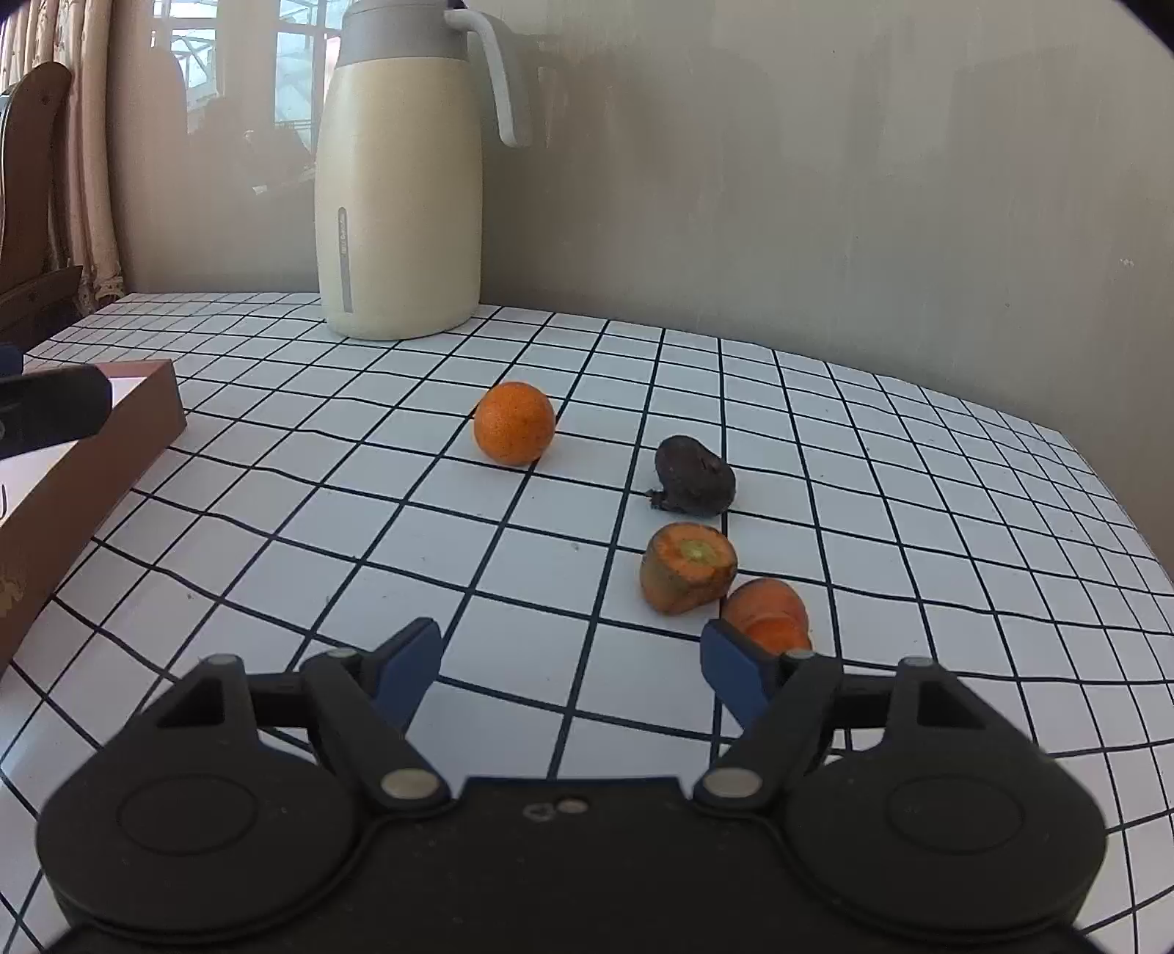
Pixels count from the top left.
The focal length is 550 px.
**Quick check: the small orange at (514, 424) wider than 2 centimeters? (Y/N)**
Y

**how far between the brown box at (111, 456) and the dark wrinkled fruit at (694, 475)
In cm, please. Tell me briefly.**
Around 29.3 centimeters, point to point.

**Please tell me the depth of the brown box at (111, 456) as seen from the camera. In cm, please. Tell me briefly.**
Approximately 20.6 centimeters.

